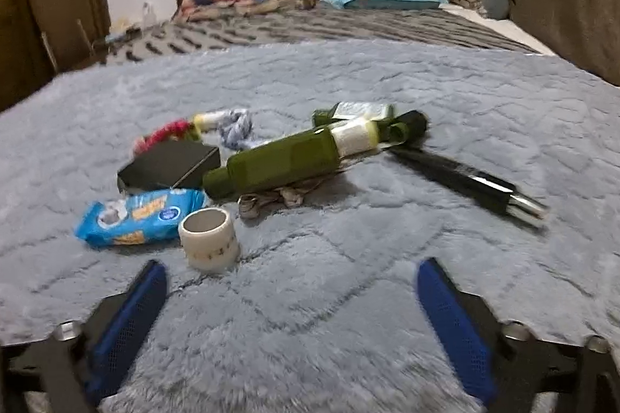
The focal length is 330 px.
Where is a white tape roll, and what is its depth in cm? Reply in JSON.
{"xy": [208, 241], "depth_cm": 18.4}
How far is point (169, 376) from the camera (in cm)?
14.6
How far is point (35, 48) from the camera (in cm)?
120.0
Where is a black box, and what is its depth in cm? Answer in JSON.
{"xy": [169, 167], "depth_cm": 27.5}
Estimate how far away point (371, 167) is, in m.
0.27
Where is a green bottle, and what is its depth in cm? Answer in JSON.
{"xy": [284, 160], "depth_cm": 22.8}
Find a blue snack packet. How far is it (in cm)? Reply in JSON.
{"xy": [142, 216], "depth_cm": 22.3}
